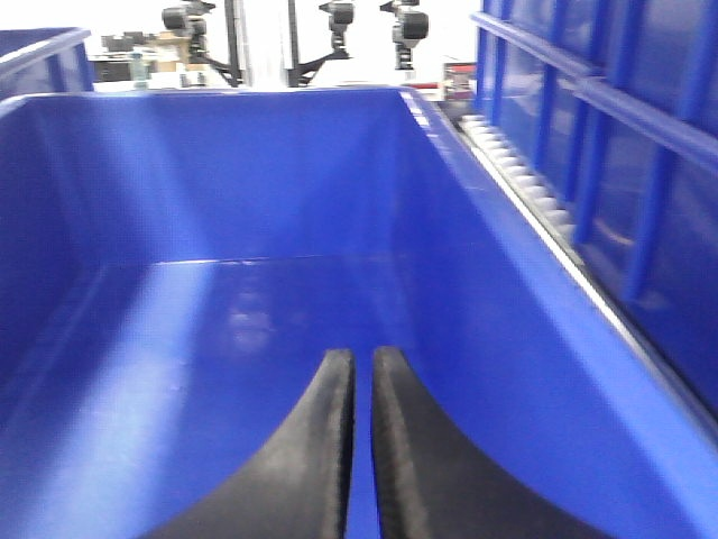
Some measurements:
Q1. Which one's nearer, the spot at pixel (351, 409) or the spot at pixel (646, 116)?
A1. spot at pixel (351, 409)

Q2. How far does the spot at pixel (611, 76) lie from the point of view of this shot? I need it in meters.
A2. 0.48

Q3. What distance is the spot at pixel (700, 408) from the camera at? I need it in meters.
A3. 0.38

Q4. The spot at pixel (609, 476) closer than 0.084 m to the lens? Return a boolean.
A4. False

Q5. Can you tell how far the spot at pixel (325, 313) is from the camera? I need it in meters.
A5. 0.48

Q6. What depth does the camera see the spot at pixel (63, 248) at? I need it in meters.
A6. 0.51

